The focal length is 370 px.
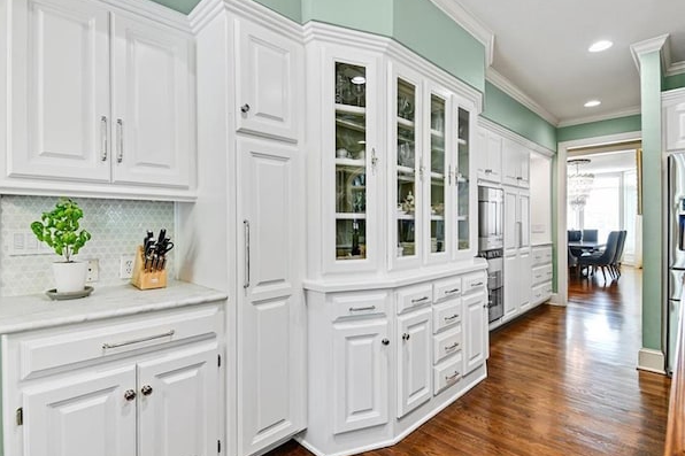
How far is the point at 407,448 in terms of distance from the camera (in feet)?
6.73

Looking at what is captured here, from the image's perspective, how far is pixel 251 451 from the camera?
1.81m

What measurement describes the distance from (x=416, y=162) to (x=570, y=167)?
8.54 meters

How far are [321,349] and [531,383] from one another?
1.91 m

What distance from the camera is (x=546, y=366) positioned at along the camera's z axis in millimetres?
3184

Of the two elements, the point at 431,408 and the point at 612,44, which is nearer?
the point at 431,408

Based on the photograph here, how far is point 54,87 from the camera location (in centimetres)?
159

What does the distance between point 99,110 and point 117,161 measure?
0.24 metres

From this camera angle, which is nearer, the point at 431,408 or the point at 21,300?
the point at 21,300

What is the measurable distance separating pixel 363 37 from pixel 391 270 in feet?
4.37

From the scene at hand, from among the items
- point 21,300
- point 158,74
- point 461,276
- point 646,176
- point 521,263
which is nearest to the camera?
point 21,300

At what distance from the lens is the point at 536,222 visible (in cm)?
543

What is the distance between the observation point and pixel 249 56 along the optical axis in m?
1.80

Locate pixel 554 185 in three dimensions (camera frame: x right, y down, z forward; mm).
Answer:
(3277, -657, 5624)

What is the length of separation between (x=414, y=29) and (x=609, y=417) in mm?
2779

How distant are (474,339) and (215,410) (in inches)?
76.8

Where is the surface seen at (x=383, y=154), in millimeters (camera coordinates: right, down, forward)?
(238, -428, 2124)

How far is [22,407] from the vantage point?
49.9 inches

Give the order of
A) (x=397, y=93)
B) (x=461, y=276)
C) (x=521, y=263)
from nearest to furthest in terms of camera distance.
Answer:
(x=397, y=93) < (x=461, y=276) < (x=521, y=263)

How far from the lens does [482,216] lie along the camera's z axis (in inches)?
146

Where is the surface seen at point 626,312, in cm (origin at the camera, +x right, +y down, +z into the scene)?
(394, 118, 503)

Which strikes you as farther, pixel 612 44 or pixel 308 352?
pixel 612 44

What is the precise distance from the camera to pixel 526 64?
3697mm
